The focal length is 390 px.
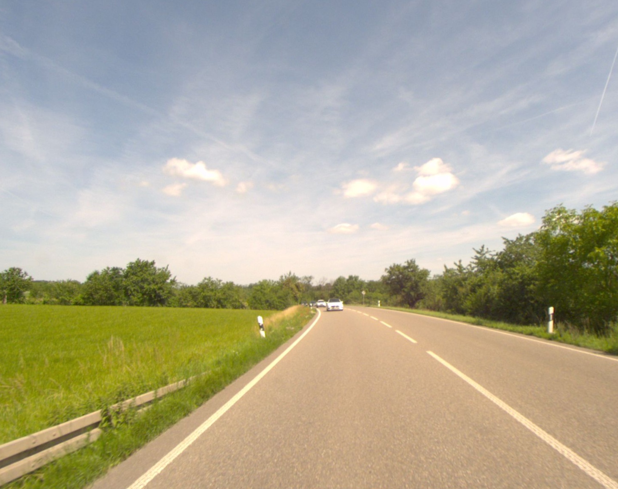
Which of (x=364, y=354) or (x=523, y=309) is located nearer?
(x=364, y=354)

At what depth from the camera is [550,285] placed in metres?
16.5

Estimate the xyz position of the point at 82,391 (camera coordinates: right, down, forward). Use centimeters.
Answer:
(-670, 445, 1199)

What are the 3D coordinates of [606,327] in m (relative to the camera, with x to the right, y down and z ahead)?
(10.63, 2.90, 12.41)

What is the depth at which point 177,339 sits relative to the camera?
77.8 feet

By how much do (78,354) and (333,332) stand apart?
11.5m

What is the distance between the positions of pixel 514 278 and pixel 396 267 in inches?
1523

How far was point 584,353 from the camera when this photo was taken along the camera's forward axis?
906 cm

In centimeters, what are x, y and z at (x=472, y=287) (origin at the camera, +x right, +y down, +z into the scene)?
(1262, 325, 2832)

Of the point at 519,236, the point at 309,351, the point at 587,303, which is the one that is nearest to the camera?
the point at 309,351

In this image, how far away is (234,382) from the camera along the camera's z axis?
24.0ft

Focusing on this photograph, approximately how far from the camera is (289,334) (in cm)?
1585

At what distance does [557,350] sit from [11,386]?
15.8 m

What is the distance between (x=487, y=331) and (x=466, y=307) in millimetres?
12761

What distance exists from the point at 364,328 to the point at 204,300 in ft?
215

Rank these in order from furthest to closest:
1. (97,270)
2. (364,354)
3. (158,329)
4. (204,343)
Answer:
(97,270), (158,329), (204,343), (364,354)

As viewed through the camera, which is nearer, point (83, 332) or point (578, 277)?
point (578, 277)

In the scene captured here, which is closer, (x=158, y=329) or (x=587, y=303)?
(x=587, y=303)

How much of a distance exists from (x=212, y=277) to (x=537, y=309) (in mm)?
69461

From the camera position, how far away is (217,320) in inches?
1469

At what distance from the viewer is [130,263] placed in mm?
76481

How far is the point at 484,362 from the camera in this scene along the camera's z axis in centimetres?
825

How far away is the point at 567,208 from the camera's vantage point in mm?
15721
